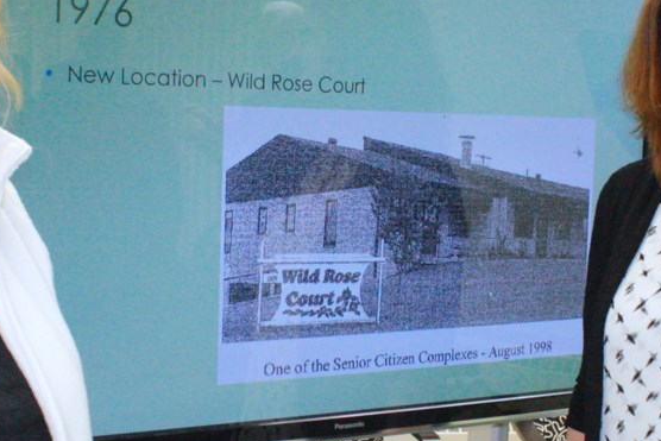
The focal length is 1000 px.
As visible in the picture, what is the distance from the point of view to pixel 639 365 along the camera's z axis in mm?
1663

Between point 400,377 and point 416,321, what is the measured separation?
0.40ft

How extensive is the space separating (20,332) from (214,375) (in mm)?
720

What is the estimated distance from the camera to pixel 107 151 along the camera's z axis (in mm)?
1738

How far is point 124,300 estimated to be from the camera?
1.79 m

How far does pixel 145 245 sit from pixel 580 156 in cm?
106

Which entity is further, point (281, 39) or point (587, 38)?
point (587, 38)

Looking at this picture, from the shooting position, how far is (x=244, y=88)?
1.86 m

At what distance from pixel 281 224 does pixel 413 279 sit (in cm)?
34

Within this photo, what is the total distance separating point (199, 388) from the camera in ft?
6.14

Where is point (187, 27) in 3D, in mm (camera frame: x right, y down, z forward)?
(-258, -347, 1789)

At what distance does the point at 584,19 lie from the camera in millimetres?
2287

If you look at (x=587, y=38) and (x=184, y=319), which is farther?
(x=587, y=38)

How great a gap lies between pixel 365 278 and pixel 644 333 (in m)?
0.58

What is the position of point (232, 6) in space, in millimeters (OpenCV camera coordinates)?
(-181, -394, 1830)

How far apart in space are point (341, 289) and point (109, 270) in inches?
18.9

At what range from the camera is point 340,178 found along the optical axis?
1.98m

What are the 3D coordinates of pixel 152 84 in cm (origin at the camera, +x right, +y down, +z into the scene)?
(-32, -24, 176)

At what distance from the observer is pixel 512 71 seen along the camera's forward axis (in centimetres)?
219

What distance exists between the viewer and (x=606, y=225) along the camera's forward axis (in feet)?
6.11
